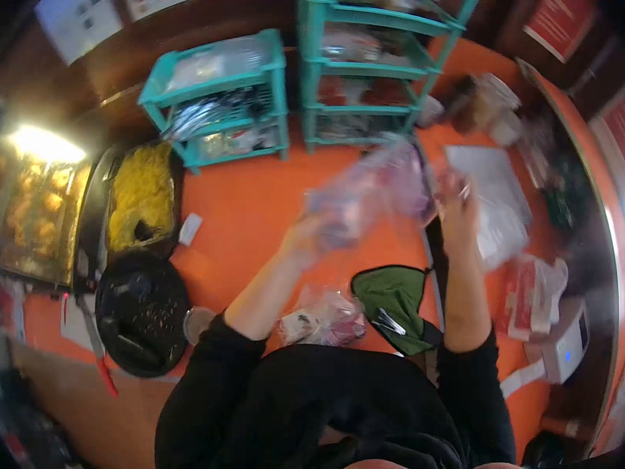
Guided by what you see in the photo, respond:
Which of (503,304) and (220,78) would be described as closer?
(220,78)

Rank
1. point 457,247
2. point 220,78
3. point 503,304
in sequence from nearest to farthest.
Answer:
point 457,247 → point 220,78 → point 503,304

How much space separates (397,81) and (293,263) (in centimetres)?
58.0

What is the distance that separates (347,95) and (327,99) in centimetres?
5.7

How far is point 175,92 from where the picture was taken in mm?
367

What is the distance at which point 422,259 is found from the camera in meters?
0.588

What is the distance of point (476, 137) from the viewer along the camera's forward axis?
62.4 cm

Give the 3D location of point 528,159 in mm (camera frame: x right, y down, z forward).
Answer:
(795, -287, 580)

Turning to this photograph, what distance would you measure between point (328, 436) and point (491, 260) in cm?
56.3

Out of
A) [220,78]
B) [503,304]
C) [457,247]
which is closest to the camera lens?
[457,247]

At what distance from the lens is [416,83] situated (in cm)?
53.2

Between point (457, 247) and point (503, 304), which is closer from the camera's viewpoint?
point (457, 247)

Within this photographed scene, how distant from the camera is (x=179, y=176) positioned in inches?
24.80

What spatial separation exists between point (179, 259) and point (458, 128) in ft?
2.994

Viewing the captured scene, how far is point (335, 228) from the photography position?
35.9 cm

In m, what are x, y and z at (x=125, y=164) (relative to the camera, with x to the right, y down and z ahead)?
(-0.658, -0.252, 0.631)

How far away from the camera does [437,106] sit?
55.0 centimetres

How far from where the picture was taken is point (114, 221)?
55.6 cm

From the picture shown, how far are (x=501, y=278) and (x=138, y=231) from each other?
1.007 metres

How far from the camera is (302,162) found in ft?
2.157

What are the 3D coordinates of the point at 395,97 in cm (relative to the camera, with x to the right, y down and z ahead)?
(22.3, -37.0, 54.4)

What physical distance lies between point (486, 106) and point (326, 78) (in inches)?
20.00
